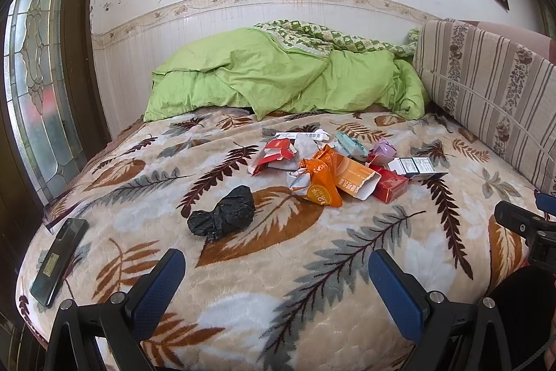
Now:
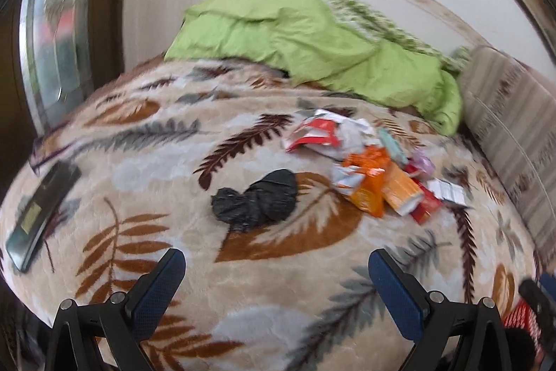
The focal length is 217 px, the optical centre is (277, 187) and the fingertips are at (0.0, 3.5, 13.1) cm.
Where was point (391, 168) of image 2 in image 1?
[344, 161]
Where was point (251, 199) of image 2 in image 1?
[215, 213]
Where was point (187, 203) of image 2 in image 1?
[173, 230]
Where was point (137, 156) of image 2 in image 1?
[131, 205]
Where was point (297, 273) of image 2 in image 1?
[263, 265]
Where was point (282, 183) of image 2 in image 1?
[238, 196]
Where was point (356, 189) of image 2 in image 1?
[308, 188]
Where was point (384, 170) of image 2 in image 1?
[325, 163]
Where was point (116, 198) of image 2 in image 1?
[119, 237]
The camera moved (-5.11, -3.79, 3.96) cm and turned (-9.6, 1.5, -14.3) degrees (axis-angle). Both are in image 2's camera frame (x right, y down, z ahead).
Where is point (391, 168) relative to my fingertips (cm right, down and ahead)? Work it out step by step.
Same point in image 1: (344, 161)
Lens distortion: too large to triangulate
Depth by eye ≈ 25.9 cm
Right of the camera ≈ 15.2 cm
Down from the camera ≈ -2.6 cm
From the fingertips = (right, down, depth) - fingertips = (15.2, -2.6, 25.9) - (0.0, 3.5, 13.1) = (15.2, -6.1, 12.8) cm
Between the fingers? no
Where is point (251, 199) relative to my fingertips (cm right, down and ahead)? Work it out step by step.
Same point in image 1: (215, 213)
Lens distortion: too large to triangulate
Depth by eye ≈ 18.5 cm
Right of the camera = (x - centre x) * depth / focal length = (251 - 277) * 18.5 / 217 = -2.2 cm
Down from the camera = (y - centre y) * depth / focal length = (199 - 187) * 18.5 / 217 = 1.0 cm
From the fingertips = (right, down, depth) - fingertips = (-2.2, 1.0, 18.5) - (0.0, 3.5, 13.1) = (-2.2, -2.5, 5.4) cm
Between the fingers? no
